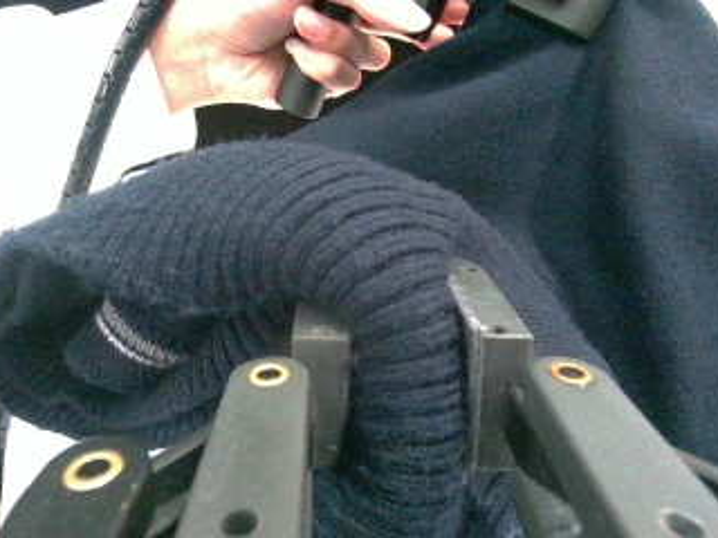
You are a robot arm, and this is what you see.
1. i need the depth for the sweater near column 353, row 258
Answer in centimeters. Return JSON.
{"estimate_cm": 8.5}
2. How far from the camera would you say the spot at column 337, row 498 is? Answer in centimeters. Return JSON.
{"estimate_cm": 8.3}
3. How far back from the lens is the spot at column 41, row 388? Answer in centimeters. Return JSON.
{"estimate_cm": 12.8}
